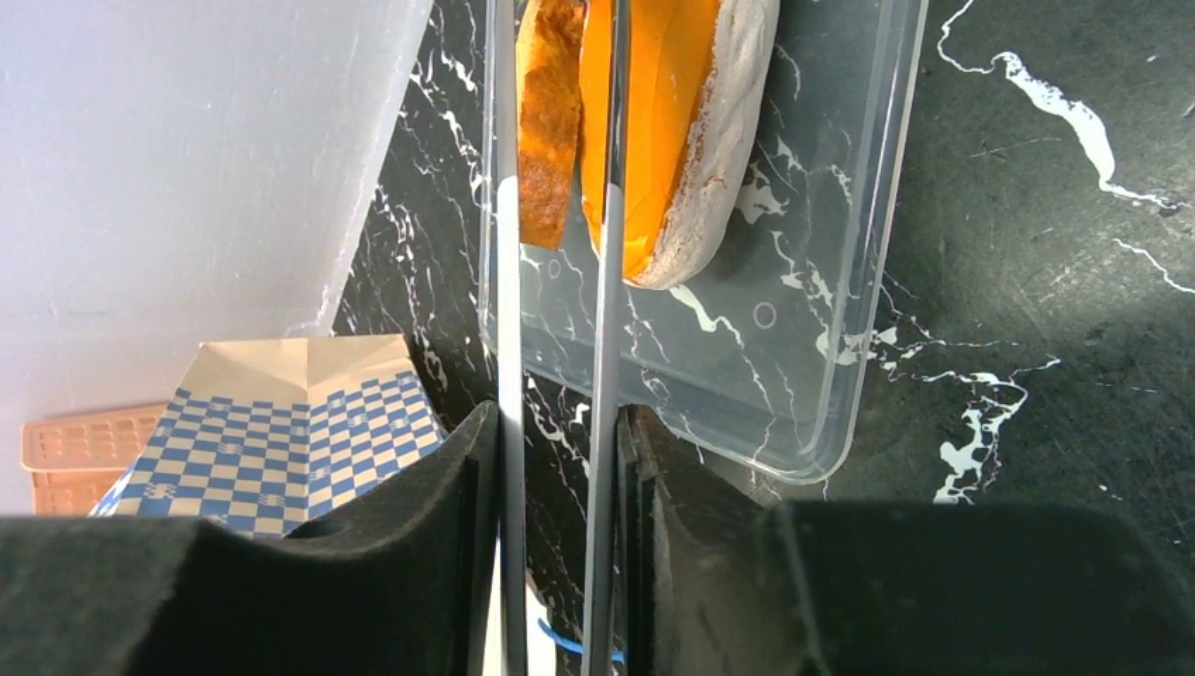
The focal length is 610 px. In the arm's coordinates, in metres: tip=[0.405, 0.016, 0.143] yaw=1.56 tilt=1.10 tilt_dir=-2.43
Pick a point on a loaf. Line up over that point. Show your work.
Loaf: pixel (678, 127)
Going straight down, the gripper lands at: (838, 359)
Error right in the picture ≈ -0.037 m
Error up in the picture ≈ 0.083 m
Picture right, in the arm's axes = (cos(yaw), sin(yaw)) = (cos(1.56), sin(1.56)) = (0.011, 1.000)
Picture up, in the arm's axes = (-sin(yaw), cos(yaw)) = (-1.000, 0.011)
Move = error right * picture right + error up * picture up = -0.037 * (0.011, 1.000) + 0.083 * (-1.000, 0.011) = (-0.083, -0.036) m
Target = tip + move = (0.405, 0.016) + (-0.083, -0.036) = (0.322, -0.020) m
Distance to move = sqrt((-0.083)^2 + (-0.036)^2) = 0.090 m
Lined up to begin with (within 0.02 m)? 0.090 >= 0.02, so no
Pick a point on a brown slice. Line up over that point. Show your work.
Brown slice: pixel (551, 114)
Going straight down, the gripper lands at: (838, 359)
Error right in the picture ≈ -0.094 m
Error up in the picture ≈ 0.095 m
Picture right, in the arm's axes = (cos(yaw), sin(yaw)) = (cos(1.56), sin(1.56)) = (0.011, 1.000)
Picture up, in the arm's axes = (-sin(yaw), cos(yaw)) = (-1.000, 0.011)
Move = error right * picture right + error up * picture up = -0.094 * (0.011, 1.000) + 0.095 * (-1.000, 0.011) = (-0.096, -0.093) m
Target = tip + move = (0.405, 0.016) + (-0.096, -0.093) = (0.309, -0.077) m
Distance to move = sqrt((-0.096)^2 + (-0.093)^2) = 0.134 m
Lined up to begin with (within 0.02 m)? 0.134 >= 0.02, so no
